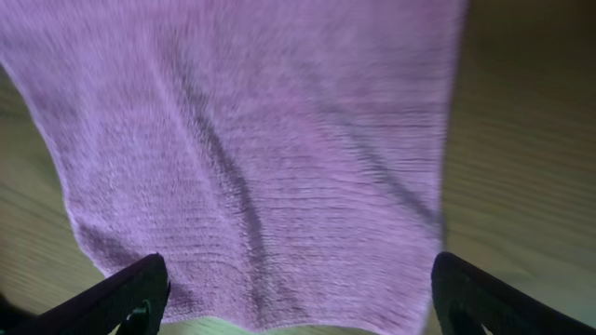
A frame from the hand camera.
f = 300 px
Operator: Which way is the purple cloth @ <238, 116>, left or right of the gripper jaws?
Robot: left
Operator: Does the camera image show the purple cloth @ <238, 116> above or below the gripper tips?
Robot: above
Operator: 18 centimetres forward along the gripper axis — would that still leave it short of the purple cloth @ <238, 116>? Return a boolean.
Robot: false
